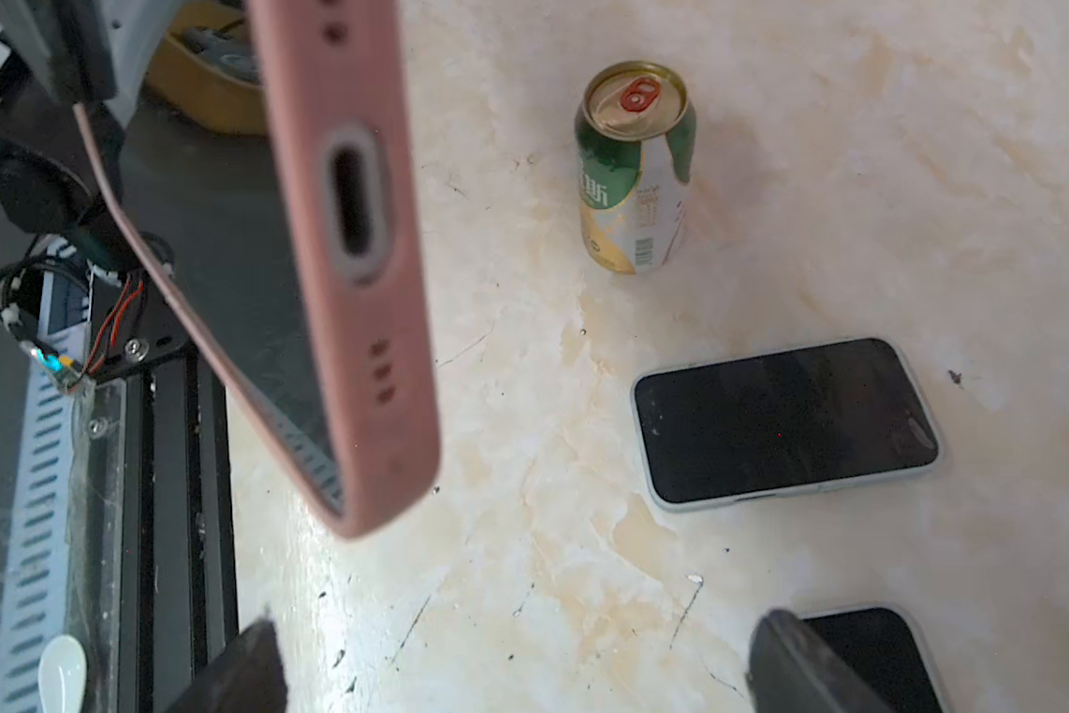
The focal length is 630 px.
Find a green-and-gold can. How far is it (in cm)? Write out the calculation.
Location: (638, 121)
Edge pixels: (636, 61), (636, 272)
Size in the image = 272 - 61 = 211 px
Real size ~ 11.6 cm
Distance = focal length * real size / size in the image = 630 * 11.6 / 211 = 34.6 cm
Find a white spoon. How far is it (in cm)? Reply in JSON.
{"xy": [65, 660], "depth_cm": 32.2}
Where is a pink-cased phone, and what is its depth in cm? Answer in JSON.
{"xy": [320, 66], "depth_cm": 4.2}
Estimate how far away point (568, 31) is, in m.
0.538
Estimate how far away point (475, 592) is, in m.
0.327
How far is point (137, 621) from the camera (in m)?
0.340
